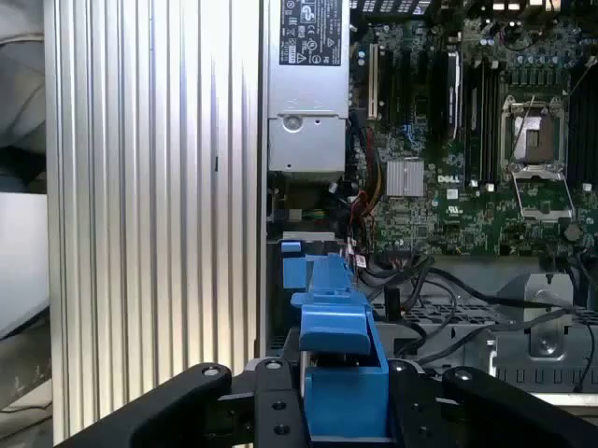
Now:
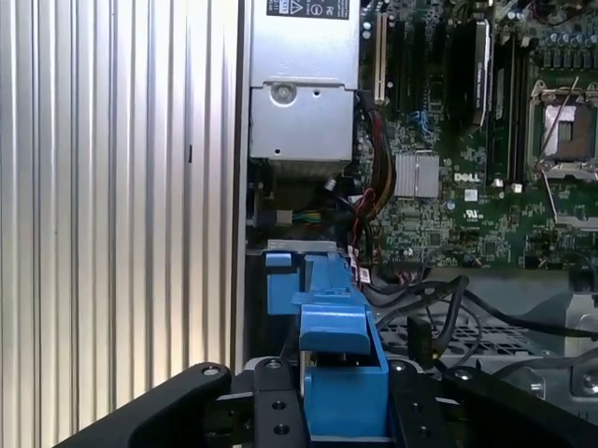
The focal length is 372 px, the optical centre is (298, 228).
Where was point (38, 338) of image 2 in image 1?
[95, 317]
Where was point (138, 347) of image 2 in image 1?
[176, 324]
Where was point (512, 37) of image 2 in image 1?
[482, 62]
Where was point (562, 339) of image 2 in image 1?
[523, 310]
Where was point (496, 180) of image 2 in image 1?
[472, 181]
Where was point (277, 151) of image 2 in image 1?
[289, 166]
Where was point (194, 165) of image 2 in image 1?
[220, 173]
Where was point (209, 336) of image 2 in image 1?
[234, 315]
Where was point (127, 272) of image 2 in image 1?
[166, 262]
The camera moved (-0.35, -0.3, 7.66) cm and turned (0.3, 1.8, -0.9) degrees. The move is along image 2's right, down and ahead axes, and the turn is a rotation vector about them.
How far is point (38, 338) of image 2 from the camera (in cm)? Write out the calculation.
Match in image 1: (95, 317)
Lens distortion: small
Corrected for the turn = (95, 317) rotated by (-0.3, -1.8, 0.9) degrees = (78, 317)
Disparity in x = 78 - 38 = 40 px
Pixels from centre = 78 - 298 = -220 px
Depth = (focal length * move right - pixels from centre * move ahead) / disparity = (372 * (-0.35) - (-220) * 7.66) / 40 = (-130.2 - (-1685.2)) / 40 = 1555 / 40 = 38.9 cm
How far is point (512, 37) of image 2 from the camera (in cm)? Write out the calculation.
Match in image 1: (482, 62)
Lens distortion: small
Corrected for the turn = (482, 62) rotated by (-0.3, -1.8, 0.9) degrees = (470, 70)
Disparity in x = 470 - 512 = -42 px
Pixels from centre = 470 - 298 = 172 px
Depth = (focal length * move right - pixels from centre * move ahead) / disparity = (372 * (-0.35) - 172 * 7.66) / (-42) = (-130.2 - 1317.52) / (-42) = -1447.72 / (-42) = 34.5 cm
